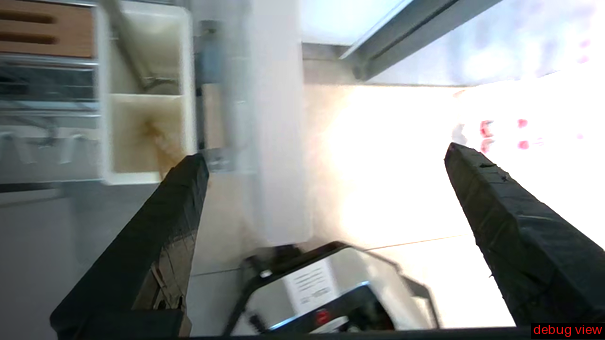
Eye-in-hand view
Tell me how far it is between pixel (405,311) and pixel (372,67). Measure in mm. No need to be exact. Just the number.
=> 630
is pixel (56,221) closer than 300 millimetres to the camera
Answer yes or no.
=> No
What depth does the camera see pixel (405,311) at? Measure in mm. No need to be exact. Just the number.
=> 711
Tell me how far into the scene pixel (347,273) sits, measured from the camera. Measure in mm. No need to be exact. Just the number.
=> 670
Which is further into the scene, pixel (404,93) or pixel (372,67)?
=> pixel (404,93)
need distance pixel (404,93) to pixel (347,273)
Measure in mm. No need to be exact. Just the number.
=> 606
